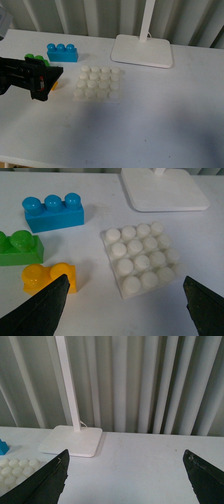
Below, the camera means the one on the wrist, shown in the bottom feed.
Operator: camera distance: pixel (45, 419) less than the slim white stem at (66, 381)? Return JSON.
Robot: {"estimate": false}
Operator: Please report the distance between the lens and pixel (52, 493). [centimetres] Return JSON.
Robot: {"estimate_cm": 8}
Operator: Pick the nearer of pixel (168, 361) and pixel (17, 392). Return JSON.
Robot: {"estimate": "pixel (168, 361)"}
